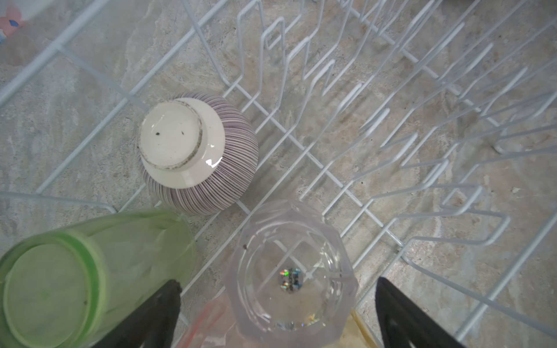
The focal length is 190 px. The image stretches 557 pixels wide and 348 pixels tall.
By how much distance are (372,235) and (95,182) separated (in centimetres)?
31.7

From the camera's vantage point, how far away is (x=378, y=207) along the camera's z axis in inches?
8.28

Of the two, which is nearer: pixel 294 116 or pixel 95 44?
pixel 294 116

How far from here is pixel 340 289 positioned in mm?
99

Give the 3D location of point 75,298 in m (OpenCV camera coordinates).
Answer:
(-0.104, 0.059, 0.102)

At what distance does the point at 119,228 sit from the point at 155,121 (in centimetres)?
7.4

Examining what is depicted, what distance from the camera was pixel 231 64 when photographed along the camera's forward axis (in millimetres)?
237

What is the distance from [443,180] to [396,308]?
0.642 feet

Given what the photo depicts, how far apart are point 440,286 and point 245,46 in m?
0.329

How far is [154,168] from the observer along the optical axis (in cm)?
14.9

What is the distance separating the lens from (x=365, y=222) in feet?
0.686

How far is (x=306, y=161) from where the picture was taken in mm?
219

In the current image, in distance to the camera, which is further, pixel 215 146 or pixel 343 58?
pixel 343 58

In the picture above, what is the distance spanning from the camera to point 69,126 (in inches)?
9.35

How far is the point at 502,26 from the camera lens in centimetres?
22.6

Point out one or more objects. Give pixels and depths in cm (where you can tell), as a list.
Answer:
- upturned striped bowl [196,151]: 14.0 cm
- pink toy [9,24]

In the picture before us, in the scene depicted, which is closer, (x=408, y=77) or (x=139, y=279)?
(x=139, y=279)

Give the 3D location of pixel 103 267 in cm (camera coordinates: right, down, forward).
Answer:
(-9.4, 4.6, 10.7)
